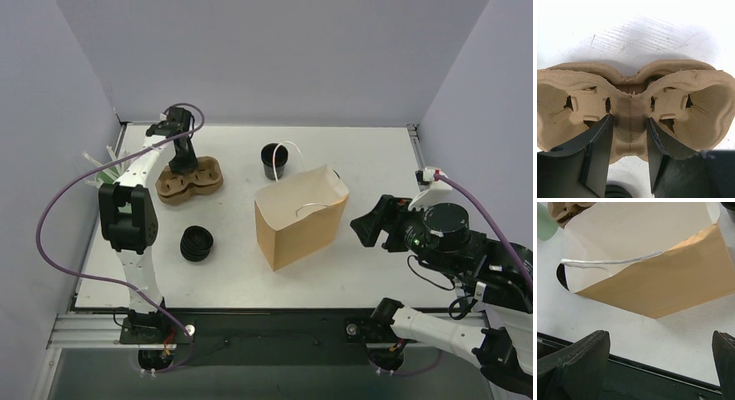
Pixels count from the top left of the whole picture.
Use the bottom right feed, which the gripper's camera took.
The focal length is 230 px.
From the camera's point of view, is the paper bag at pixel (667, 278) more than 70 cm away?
no
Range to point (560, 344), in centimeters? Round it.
68 cm
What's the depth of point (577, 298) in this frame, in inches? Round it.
27 in
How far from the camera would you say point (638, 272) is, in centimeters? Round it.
29 cm
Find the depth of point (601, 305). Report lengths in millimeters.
635 mm
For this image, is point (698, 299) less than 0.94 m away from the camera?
yes
